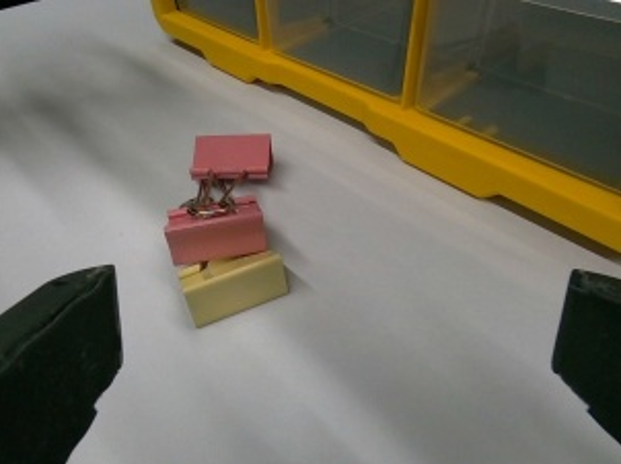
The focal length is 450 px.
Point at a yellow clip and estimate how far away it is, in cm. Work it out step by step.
Pixel: (231, 288)
Opposite edges: (186, 299), (282, 262)
Apparent span = √((282 - 186)² + (299 - 262)²) = 103 px
True span ≈ 4.1 cm
Depth = focal length · true span / apparent span = 450 · 4.1 / 103 = 17.9 cm
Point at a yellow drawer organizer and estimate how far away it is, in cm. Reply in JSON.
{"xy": [476, 105], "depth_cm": 21.5}
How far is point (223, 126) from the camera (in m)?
0.29
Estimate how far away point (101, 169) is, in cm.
26.8
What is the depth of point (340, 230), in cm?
21.7
